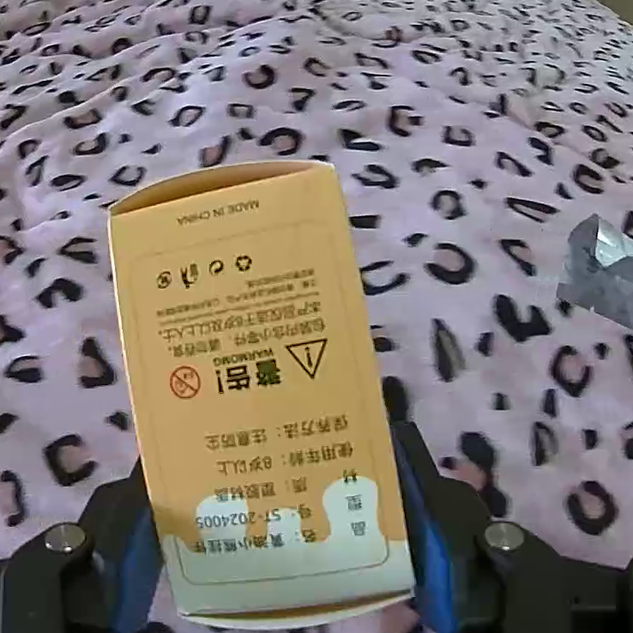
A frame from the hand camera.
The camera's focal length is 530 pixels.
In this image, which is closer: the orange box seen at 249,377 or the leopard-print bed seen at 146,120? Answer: orange box
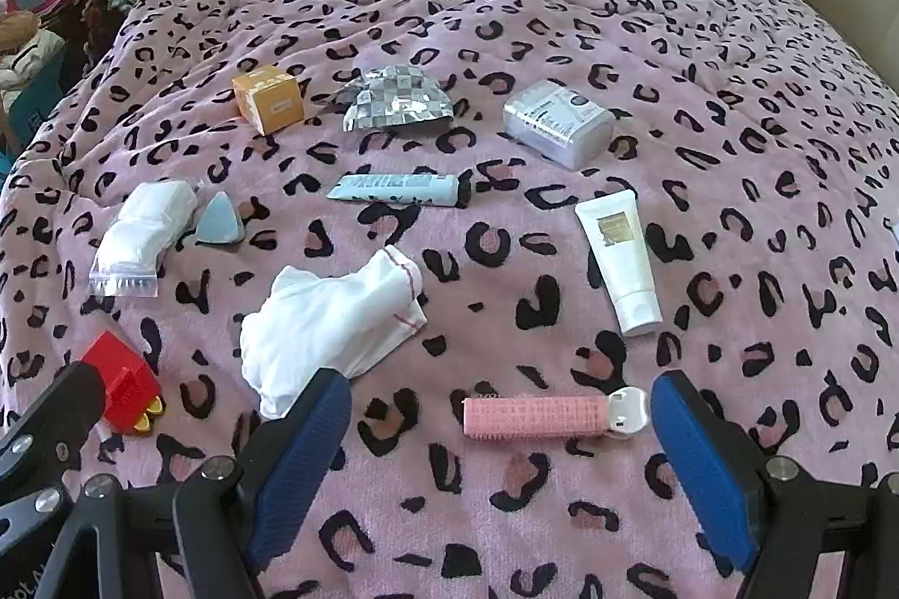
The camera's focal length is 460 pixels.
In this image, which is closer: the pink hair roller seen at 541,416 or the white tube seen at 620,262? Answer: pink hair roller
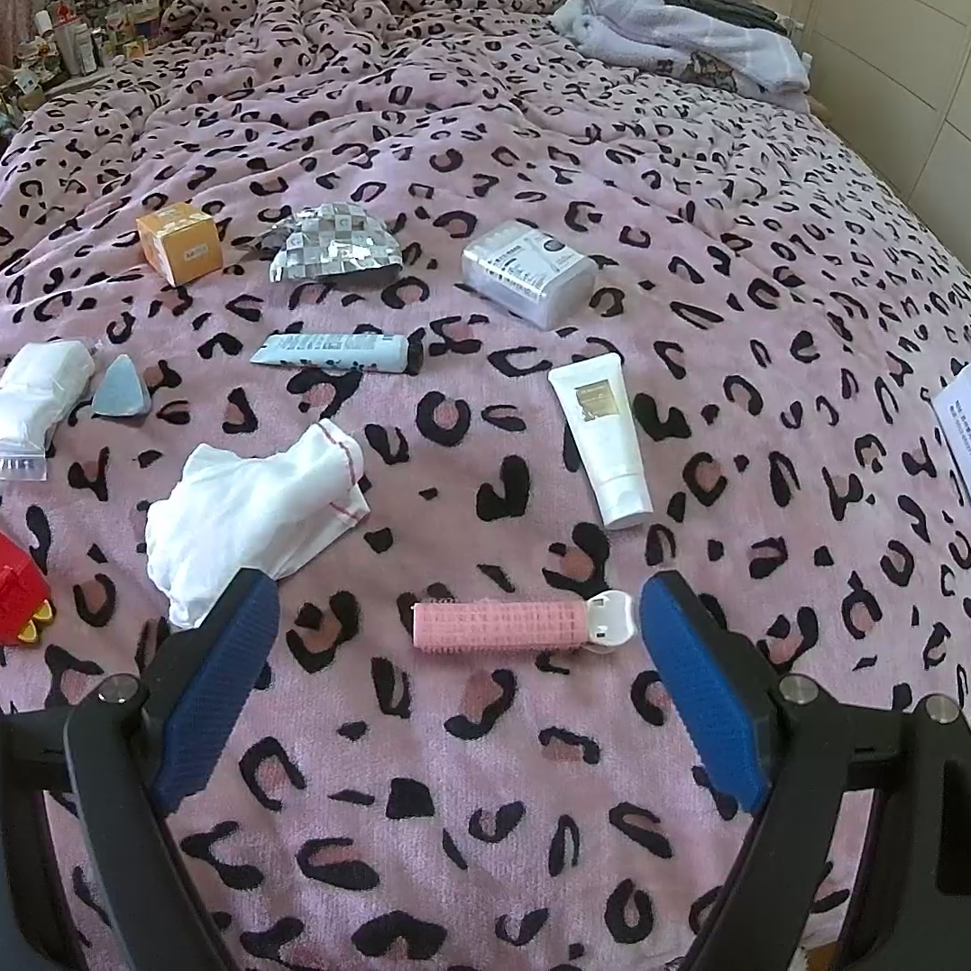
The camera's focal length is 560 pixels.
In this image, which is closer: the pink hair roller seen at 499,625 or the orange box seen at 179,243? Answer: pink hair roller
